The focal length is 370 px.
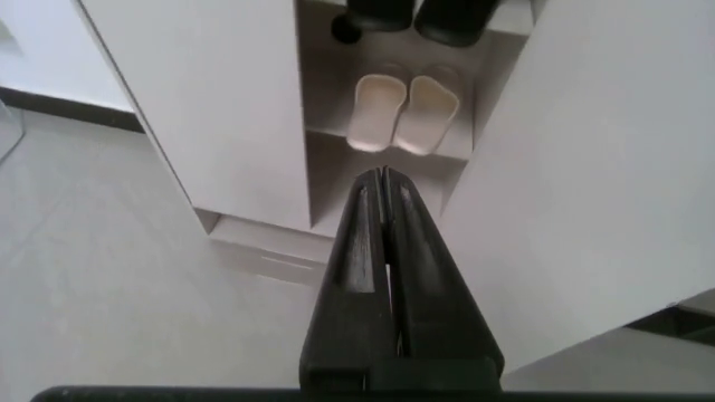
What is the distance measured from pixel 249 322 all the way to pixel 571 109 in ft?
2.542

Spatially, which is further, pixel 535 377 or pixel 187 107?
pixel 535 377

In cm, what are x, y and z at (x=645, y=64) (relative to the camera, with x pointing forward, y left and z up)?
(28.7, -23.2, 10.7)

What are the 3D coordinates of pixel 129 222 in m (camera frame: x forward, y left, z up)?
(0.981, 0.598, -0.065)

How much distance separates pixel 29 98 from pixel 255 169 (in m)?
0.966

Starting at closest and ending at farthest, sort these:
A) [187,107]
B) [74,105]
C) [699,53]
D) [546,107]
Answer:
[699,53]
[546,107]
[187,107]
[74,105]

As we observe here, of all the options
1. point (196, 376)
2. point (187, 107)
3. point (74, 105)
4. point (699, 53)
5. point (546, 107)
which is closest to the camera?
point (699, 53)

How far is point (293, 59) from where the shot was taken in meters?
0.467

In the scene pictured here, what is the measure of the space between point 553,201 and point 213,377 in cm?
75.5

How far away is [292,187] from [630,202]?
0.522 m

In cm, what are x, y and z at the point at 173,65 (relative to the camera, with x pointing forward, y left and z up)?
(50.8, 24.8, 18.5)

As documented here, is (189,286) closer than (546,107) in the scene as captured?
No

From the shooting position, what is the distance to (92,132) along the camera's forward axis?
1.131 meters

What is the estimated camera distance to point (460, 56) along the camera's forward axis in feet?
2.481

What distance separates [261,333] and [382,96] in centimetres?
59.1

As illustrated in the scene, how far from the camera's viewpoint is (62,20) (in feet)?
2.885

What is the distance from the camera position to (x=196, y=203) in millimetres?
813

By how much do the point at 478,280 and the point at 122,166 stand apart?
3.376ft

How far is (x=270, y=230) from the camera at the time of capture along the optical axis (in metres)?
0.938

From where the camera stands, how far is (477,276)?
2.030 feet

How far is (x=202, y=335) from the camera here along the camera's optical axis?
83.8 centimetres

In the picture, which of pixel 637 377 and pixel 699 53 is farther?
pixel 637 377

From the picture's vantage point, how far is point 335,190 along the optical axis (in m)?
0.877
